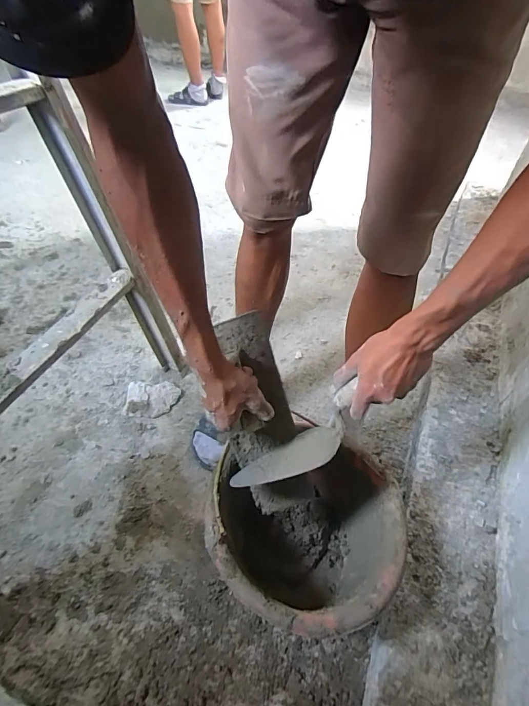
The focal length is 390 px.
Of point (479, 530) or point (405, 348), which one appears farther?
point (479, 530)

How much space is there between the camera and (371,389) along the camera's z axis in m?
0.46

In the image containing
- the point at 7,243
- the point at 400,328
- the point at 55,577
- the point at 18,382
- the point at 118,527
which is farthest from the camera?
the point at 7,243

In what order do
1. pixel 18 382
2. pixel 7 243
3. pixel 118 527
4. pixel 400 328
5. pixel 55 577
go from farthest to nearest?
pixel 7 243 → pixel 118 527 → pixel 55 577 → pixel 18 382 → pixel 400 328

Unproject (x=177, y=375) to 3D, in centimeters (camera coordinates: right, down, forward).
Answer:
(-21.8, 5.6, 96.8)

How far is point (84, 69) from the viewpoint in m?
0.26

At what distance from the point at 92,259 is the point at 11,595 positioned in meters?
1.01

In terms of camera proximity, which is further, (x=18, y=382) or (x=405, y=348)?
(x=18, y=382)

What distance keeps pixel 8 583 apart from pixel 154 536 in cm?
23.4

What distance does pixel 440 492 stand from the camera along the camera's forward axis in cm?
69.2

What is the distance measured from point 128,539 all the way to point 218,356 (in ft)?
1.51

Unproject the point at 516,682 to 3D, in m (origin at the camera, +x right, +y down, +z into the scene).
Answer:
(0.303, 0.396, 0.465)

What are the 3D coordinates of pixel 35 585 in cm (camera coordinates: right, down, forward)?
(-37.6, 38.1, 63.3)

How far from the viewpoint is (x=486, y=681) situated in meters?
0.51

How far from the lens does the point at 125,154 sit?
0.33 m

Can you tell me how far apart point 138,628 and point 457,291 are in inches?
26.12

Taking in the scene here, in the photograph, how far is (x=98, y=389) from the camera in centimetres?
93.3

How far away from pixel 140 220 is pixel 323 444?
34.2 cm

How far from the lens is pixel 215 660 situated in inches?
22.80

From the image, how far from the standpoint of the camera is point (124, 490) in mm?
763

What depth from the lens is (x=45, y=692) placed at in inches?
21.46

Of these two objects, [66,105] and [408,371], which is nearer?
[408,371]

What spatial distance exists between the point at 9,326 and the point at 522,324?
4.219ft
